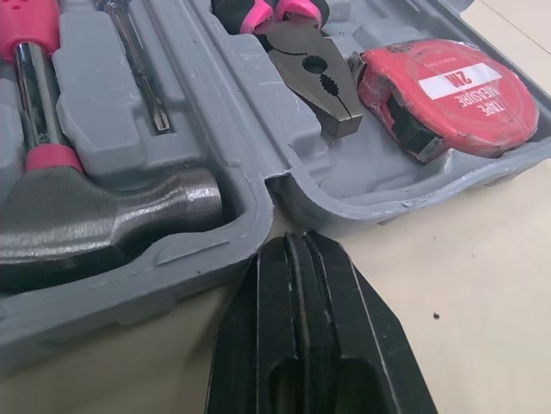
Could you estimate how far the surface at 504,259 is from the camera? 11.2 cm
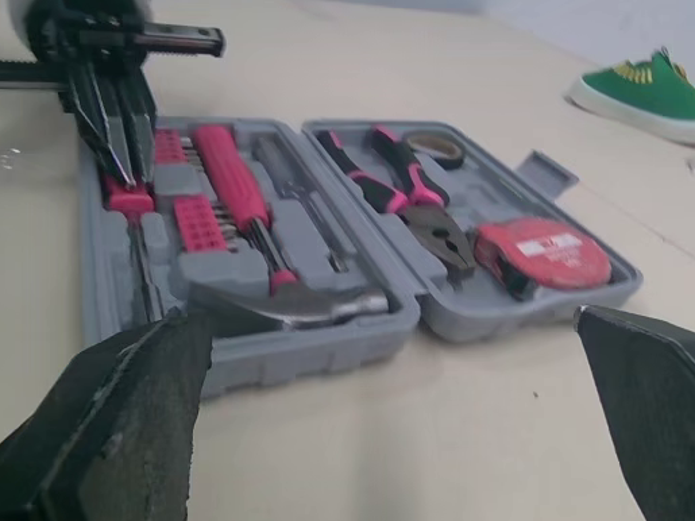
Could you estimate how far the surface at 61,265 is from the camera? 22.5 cm
